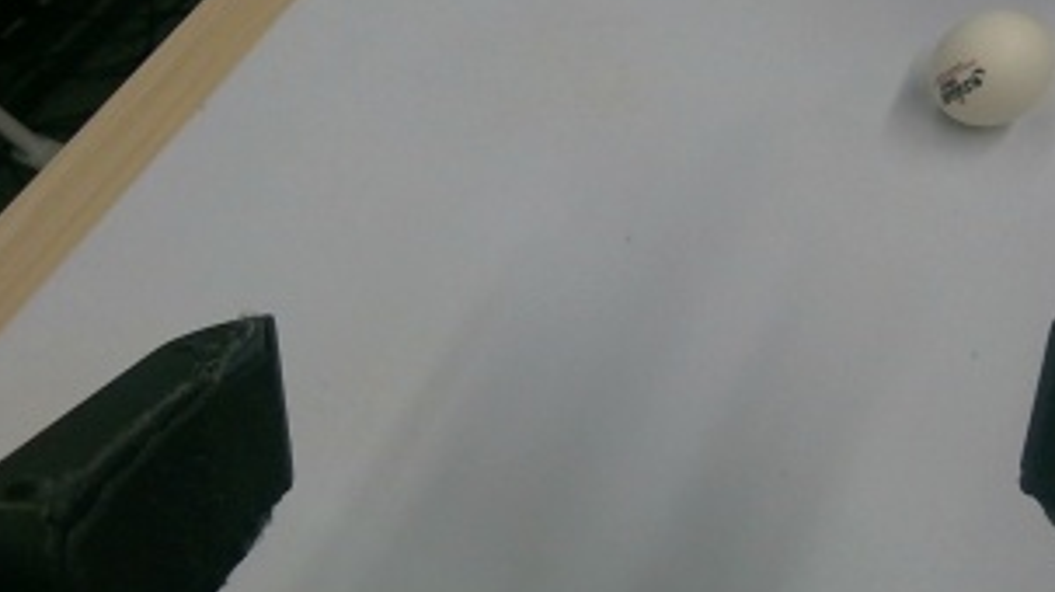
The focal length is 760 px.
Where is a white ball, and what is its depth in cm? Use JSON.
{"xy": [997, 53], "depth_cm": 25.4}
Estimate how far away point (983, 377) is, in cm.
23.9
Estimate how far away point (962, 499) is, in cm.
22.3
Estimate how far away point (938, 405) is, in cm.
23.8
